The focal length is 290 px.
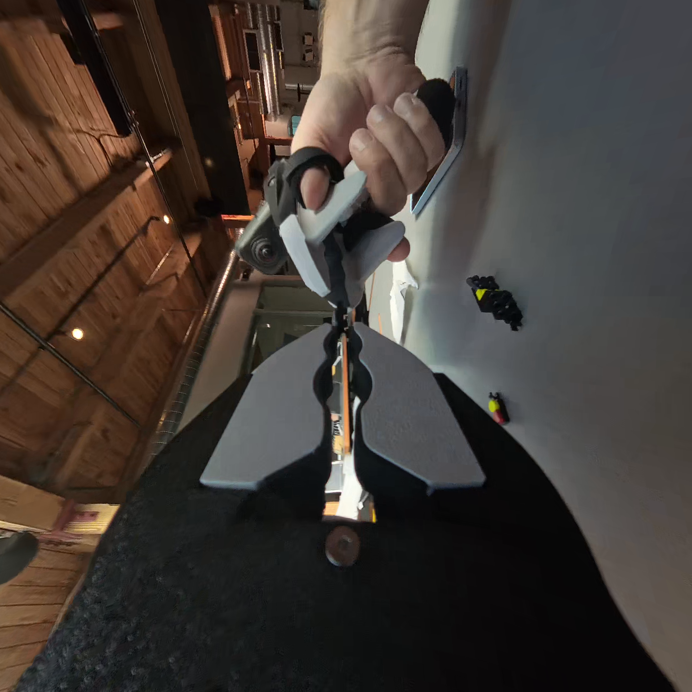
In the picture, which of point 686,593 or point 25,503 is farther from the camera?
point 25,503

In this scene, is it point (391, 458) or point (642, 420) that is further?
point (642, 420)

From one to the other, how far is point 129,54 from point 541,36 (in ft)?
18.323

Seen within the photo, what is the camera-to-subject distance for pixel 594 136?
0.129 meters

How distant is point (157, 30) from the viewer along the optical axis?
3531 millimetres

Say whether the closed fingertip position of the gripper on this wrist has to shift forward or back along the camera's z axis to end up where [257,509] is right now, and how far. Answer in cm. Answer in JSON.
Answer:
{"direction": "back", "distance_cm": 8.5}

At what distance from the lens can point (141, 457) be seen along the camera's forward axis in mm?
3730

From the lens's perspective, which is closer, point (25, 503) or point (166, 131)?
point (25, 503)

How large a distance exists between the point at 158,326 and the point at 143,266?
2.811 ft

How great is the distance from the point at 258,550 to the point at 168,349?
5306mm

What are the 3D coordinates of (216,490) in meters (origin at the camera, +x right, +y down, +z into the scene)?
(-0.028, 0.031, 0.063)

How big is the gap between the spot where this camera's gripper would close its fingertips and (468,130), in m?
0.237

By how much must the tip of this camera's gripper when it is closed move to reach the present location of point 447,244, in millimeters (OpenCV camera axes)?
(105, -96, 156)

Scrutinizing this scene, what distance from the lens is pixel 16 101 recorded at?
7.747ft

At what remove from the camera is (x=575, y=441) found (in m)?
0.137

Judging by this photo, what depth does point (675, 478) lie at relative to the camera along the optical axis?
9.6 cm

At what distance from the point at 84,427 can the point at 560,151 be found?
376.0cm

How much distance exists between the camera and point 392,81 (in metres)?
0.190

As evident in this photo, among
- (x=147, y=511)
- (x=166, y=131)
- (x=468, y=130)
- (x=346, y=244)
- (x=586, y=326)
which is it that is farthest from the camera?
(x=166, y=131)

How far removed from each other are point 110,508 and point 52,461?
0.771 m

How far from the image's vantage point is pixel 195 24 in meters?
3.561

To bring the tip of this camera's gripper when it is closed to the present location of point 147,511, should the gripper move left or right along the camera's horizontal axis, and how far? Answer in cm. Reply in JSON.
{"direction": "left", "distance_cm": 3.9}

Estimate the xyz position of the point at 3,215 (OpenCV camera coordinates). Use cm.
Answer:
(-271.5, -103.5, 230.1)

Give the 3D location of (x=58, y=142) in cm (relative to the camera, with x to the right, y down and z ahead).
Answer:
(-270.6, -191.4, 273.6)

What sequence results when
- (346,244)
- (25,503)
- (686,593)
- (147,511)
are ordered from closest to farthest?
(147,511) < (686,593) < (346,244) < (25,503)

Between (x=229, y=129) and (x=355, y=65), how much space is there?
5.458 metres

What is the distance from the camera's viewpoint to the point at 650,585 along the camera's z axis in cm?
10.3
